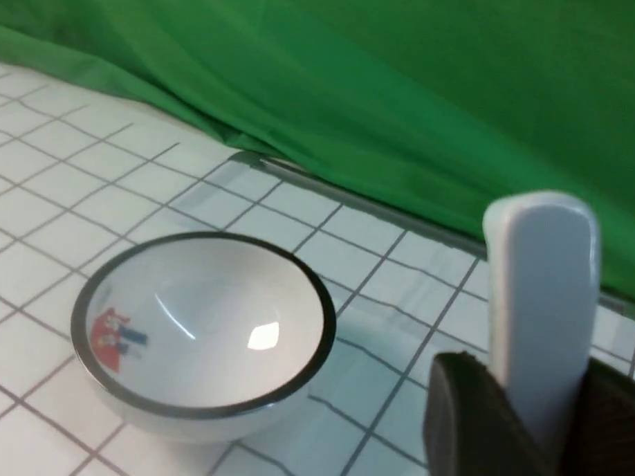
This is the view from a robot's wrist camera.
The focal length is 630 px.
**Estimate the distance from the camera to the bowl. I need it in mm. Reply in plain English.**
Estimated at 312 millimetres.

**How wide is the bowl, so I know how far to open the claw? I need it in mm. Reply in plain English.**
I'd estimate 109 millimetres.

